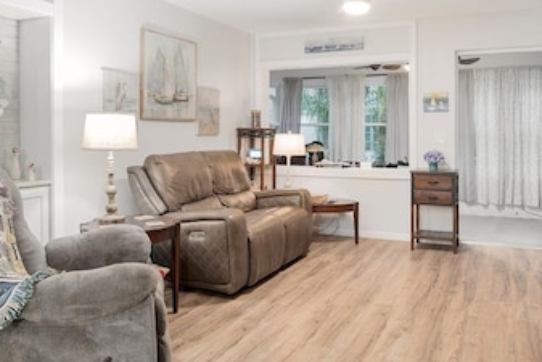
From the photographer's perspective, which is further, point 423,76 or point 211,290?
point 423,76

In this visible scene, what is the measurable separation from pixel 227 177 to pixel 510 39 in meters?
3.23

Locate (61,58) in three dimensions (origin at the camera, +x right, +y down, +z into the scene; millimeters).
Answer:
(-1539, -913, 3727)

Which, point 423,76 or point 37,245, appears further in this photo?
point 423,76

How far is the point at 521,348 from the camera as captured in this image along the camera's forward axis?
282 cm

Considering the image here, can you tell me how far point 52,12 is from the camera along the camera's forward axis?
3613 millimetres

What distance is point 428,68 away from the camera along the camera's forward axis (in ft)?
17.5

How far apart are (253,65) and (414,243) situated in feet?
9.53

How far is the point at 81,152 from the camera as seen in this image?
3.91 metres

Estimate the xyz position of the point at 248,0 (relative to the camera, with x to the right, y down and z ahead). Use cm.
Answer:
(-21, -171, 462)

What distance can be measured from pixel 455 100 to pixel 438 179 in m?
0.91

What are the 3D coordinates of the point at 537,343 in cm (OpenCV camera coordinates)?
(153, 92, 288)

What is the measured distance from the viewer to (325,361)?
2730mm

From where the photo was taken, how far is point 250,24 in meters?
5.70

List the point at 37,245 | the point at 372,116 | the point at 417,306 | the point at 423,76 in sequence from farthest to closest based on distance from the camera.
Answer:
the point at 372,116
the point at 423,76
the point at 417,306
the point at 37,245

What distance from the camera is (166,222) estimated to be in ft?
11.8

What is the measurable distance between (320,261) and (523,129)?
13.4 feet

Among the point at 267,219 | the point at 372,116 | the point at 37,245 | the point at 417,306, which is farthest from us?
the point at 372,116

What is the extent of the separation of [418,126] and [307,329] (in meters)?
3.10

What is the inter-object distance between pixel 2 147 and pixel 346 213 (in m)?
3.57

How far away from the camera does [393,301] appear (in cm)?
362

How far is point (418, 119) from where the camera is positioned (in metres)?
5.45

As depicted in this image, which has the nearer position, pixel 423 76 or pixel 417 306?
pixel 417 306
